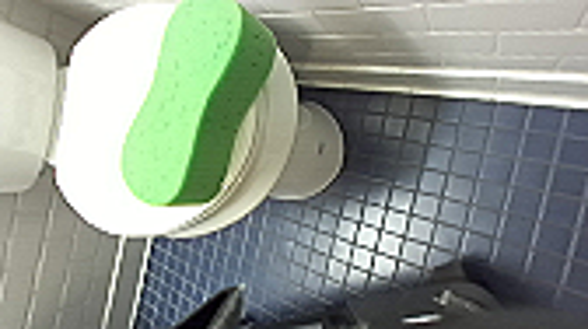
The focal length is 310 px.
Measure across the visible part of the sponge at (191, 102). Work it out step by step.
True size ≈ 10.5 cm
Opposite edges: (152, 87), (241, 121)
Apparent size = sqrt((241 - 152)^2 + (121 - 87)^2) = 95 px
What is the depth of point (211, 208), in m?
0.377
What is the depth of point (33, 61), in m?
0.629
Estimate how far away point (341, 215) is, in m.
0.751
